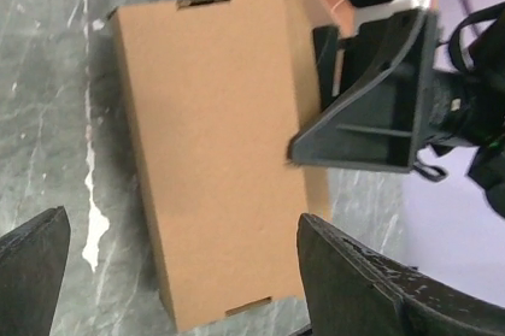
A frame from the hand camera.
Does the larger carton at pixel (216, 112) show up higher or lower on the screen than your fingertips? higher
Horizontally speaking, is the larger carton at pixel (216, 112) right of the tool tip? yes
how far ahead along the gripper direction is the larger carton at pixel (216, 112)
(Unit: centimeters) ~10.3 centimeters
